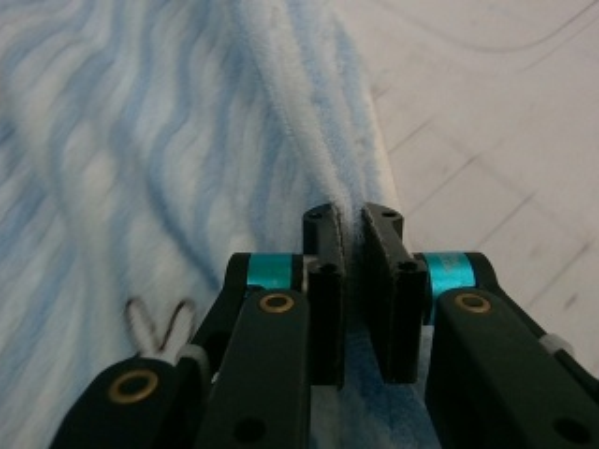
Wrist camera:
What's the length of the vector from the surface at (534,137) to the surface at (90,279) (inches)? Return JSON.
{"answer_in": 5.5}

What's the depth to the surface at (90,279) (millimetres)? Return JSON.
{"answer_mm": 116}

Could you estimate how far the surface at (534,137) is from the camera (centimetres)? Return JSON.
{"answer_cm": 12.6}

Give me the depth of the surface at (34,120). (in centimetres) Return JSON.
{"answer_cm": 15.9}

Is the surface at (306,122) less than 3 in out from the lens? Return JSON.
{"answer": false}

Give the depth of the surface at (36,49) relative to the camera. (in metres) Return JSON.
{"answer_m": 0.178}

